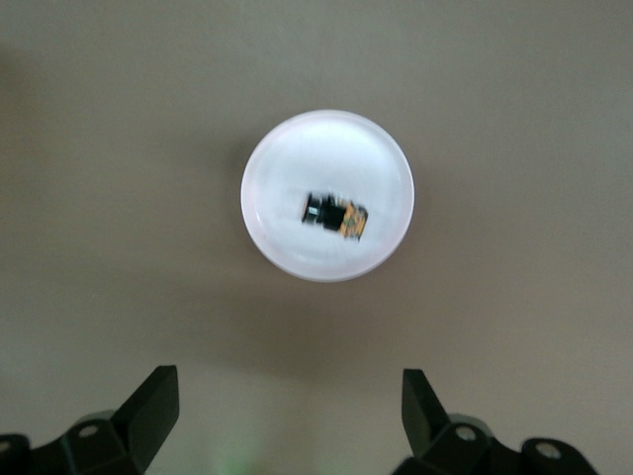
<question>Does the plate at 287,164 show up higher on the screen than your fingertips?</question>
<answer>Yes.</answer>
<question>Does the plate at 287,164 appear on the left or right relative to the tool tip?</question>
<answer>The answer is left.</answer>
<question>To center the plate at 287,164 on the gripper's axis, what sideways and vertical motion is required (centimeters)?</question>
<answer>The gripper should go 2.0 cm left and 10.9 cm up.</answer>
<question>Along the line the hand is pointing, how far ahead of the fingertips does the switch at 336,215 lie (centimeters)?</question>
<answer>The switch at 336,215 is 24.4 cm ahead.</answer>
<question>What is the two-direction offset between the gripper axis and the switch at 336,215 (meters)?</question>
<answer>Go 0.032 m right and 0.057 m up.</answer>
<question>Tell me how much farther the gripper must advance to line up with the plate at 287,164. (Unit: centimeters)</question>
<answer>The plate at 287,164: 25.6 cm.</answer>
